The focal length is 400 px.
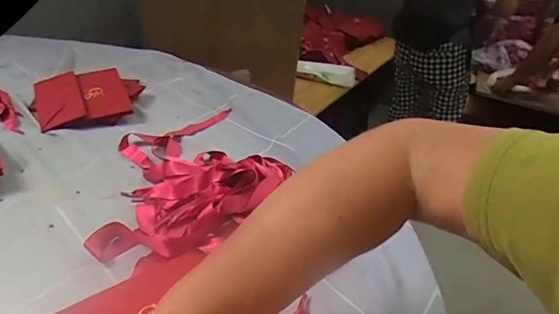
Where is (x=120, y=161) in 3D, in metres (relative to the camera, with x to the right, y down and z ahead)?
(-0.227, 0.006, 0.578)

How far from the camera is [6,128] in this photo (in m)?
0.629

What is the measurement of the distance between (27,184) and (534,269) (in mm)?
539

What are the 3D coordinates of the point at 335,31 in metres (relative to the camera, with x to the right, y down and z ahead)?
(0.387, -0.865, 2.783)

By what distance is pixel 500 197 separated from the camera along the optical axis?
0.228 meters

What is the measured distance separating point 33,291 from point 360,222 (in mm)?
303

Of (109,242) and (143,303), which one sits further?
(109,242)

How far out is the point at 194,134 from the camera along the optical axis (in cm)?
66.9

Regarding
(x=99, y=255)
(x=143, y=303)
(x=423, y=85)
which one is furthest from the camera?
(x=423, y=85)

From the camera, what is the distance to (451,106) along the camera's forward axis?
2.147 m

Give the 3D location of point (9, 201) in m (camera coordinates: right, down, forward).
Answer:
(-0.319, 0.053, 0.477)

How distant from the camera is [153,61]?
1003 millimetres

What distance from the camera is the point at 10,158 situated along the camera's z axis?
1.825 ft

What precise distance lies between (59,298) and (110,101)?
0.408m

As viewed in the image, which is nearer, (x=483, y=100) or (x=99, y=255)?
(x=99, y=255)

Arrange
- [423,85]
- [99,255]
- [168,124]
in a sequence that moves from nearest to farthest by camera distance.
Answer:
[99,255] → [168,124] → [423,85]

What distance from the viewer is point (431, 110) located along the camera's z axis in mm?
2149

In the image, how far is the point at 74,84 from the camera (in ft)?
2.383

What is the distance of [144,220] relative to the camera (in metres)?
0.437

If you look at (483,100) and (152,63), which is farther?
(483,100)

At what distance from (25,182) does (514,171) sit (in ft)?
1.759

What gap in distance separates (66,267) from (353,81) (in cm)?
181.2

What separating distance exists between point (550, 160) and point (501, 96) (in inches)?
95.59
